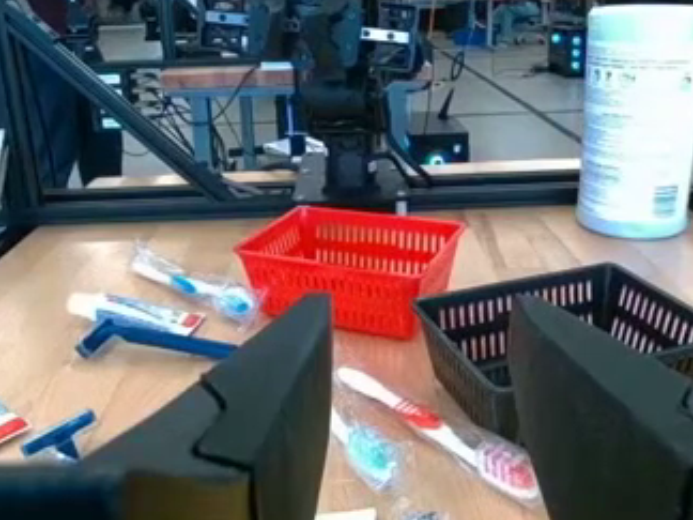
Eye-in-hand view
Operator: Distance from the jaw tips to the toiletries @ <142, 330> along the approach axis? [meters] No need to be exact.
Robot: 0.34
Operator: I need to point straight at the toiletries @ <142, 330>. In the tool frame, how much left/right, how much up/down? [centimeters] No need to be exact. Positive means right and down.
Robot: (-17, 20)
